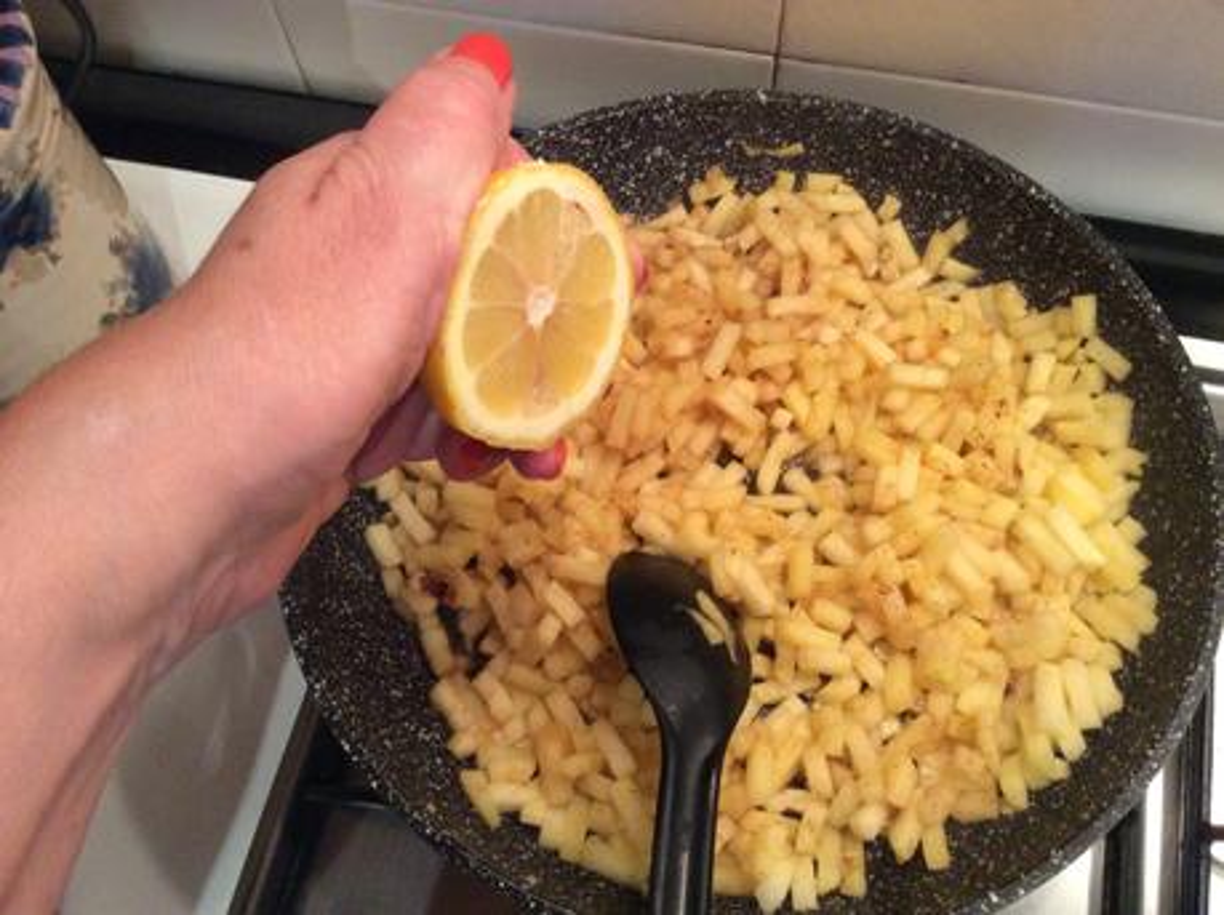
Question: Estimate the camera's range to the squeezed lemon half seen at (532, 308).
Answer: 41.3 centimeters

Question: length the squeezed lemon half seen at (532, 308) please
Answer: 6.0 centimeters

